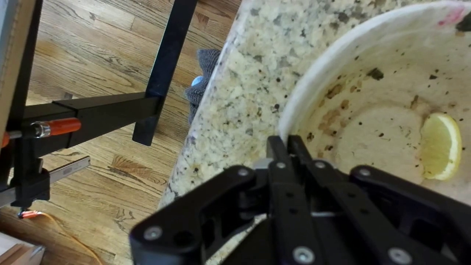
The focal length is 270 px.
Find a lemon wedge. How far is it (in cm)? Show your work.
Position in the image: (441, 147)
Endpoints: (439, 180), (442, 112)
Size in the image = sqrt((442 - 439)^2 + (180 - 112)^2) = 68 px
Real size: about 5.4 cm
Distance from the camera = focal length * real size / size in the image = 270 * 5.4 / 68 = 21.4 cm
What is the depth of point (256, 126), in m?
0.237
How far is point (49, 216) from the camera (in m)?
1.288
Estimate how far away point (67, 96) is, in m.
1.183
